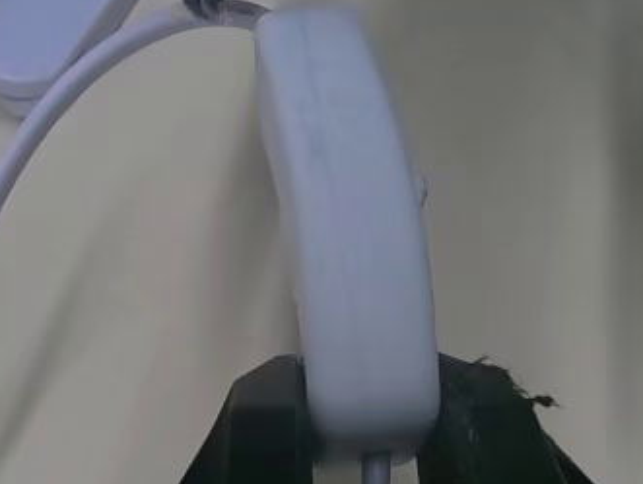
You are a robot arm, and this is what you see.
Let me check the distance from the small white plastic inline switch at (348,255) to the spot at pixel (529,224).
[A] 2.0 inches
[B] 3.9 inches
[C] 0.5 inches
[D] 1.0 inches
B

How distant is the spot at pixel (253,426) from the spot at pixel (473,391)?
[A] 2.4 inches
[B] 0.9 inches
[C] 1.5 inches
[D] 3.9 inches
B

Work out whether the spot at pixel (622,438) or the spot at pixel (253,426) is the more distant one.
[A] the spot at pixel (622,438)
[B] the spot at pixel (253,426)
A

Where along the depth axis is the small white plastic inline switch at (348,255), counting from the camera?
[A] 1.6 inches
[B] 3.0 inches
B

